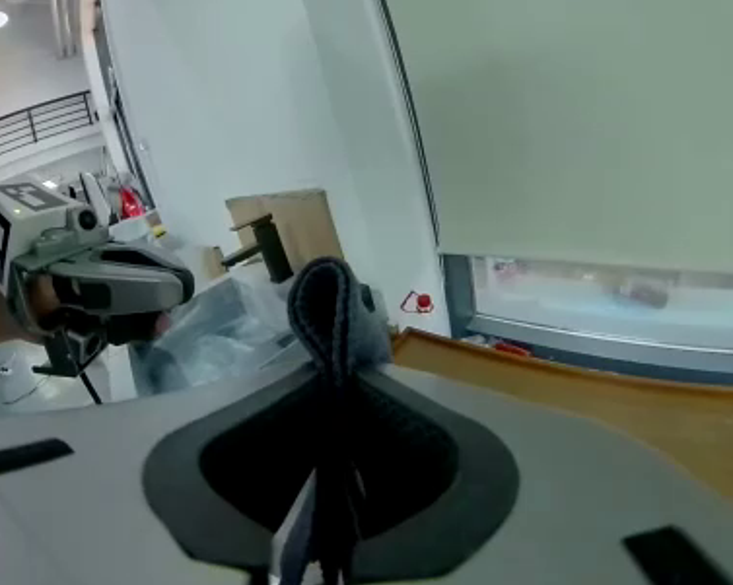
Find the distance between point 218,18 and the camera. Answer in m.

0.489 m

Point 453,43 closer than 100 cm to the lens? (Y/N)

Y

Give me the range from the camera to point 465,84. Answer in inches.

18.4 in

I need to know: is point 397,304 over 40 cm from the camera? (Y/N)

Y

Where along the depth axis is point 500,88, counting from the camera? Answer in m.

0.435 m

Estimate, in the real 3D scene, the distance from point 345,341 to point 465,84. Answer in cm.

59.1 cm

